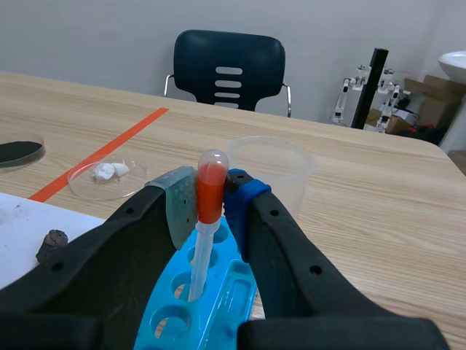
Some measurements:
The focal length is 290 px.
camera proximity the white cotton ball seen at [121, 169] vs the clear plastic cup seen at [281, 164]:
the clear plastic cup
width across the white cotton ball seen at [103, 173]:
2.3 cm
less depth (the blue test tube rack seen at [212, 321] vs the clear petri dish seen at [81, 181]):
the blue test tube rack
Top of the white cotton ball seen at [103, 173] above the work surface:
1.5 cm
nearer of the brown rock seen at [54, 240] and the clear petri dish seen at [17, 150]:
the brown rock
